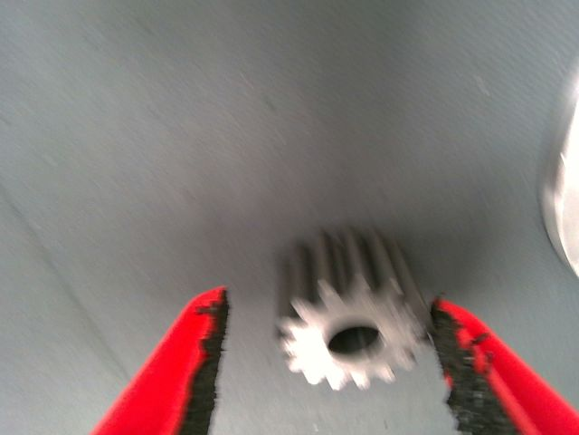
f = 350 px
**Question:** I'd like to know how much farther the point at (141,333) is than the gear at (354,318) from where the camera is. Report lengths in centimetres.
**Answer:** Roughly 4.8 centimetres.

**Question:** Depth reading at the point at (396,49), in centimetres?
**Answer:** Roughly 8.2 centimetres.

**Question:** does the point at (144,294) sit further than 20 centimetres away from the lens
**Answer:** No.

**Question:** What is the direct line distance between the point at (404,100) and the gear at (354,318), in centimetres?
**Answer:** Roughly 5.6 centimetres.

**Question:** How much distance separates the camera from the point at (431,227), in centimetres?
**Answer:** Roughly 11.0 centimetres.

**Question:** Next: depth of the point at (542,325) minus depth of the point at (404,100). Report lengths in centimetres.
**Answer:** Roughly 4.9 centimetres.

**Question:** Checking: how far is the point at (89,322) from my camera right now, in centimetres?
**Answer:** Roughly 12.9 centimetres.

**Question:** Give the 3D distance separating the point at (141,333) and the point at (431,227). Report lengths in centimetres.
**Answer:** Roughly 11.1 centimetres.

